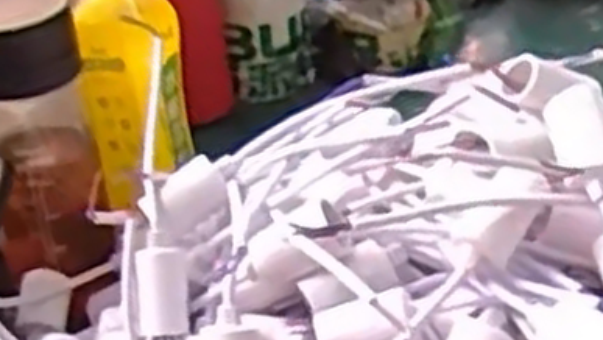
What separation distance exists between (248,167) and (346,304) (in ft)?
0.37

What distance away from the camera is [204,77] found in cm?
97.1

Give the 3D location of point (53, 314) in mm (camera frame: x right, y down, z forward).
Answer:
(-149, 87, 686)

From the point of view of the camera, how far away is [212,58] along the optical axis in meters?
0.97

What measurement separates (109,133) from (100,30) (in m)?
0.07

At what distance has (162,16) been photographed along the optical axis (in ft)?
2.37

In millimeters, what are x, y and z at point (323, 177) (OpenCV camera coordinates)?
(11, 4, 573)

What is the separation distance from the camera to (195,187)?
606mm

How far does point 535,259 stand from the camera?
0.55 meters

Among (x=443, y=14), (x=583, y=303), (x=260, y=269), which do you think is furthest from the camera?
(x=443, y=14)

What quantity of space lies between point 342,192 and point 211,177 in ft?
0.23

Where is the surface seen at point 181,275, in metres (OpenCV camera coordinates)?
(-0.060, 0.052, 0.570)

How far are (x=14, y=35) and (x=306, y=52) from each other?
38.0 cm

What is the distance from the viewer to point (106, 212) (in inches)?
23.72

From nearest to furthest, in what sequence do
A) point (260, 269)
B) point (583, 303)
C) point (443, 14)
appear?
point (583, 303) → point (260, 269) → point (443, 14)

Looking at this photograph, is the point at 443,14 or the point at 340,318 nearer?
the point at 340,318

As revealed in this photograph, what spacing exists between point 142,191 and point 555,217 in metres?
0.21

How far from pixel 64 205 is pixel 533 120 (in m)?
0.28

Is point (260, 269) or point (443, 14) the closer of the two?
point (260, 269)

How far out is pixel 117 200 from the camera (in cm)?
60.8

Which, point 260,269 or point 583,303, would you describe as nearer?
point 583,303

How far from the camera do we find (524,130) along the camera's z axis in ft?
1.88

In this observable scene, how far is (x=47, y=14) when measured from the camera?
64.6cm
